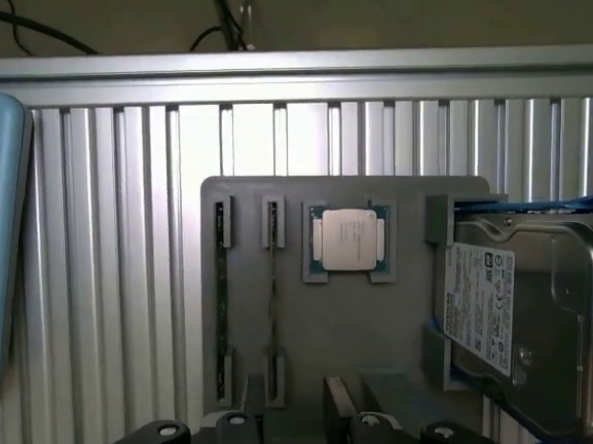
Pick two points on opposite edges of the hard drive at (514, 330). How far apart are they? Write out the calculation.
Actual size ≈ 9.7 cm
Edge pixels: (514, 214), (514, 416)
Apparent size = 416 − 214 = 202 px
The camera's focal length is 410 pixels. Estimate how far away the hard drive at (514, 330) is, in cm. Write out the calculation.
Depth = focal length × actual size ÷ apparent size = 410 × 9.7 ÷ 202 = 19.7 cm
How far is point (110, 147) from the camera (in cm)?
29.5
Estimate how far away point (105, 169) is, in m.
0.30
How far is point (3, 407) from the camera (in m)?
0.30
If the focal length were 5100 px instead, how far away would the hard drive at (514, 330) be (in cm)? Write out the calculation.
Depth = focal length × actual size ÷ apparent size = 5100 × 9.7 ÷ 202 = 244.9 cm
